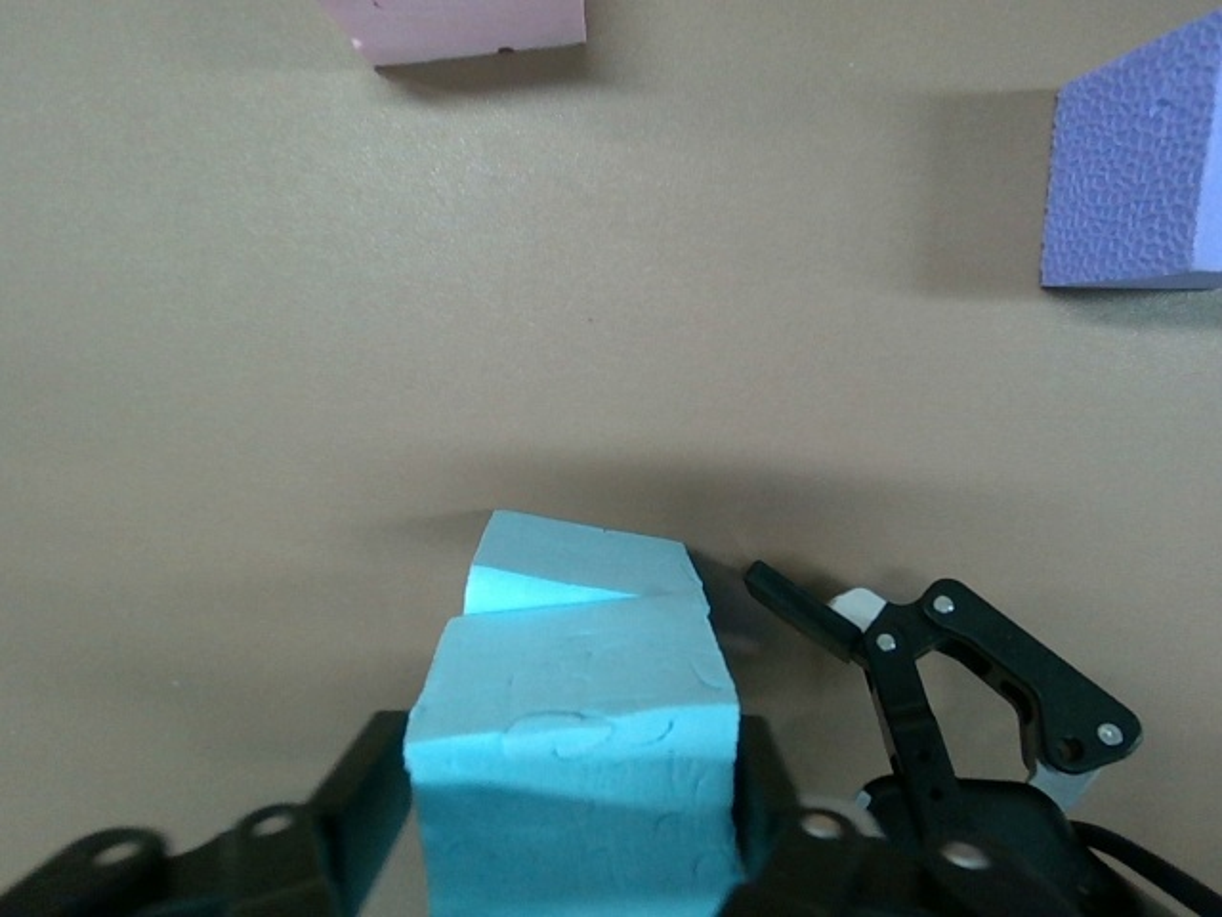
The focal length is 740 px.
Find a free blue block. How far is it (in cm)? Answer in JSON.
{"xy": [569, 749], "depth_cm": 12.3}
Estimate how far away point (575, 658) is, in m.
0.149
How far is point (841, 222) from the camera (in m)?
0.230
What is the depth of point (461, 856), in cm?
12.5
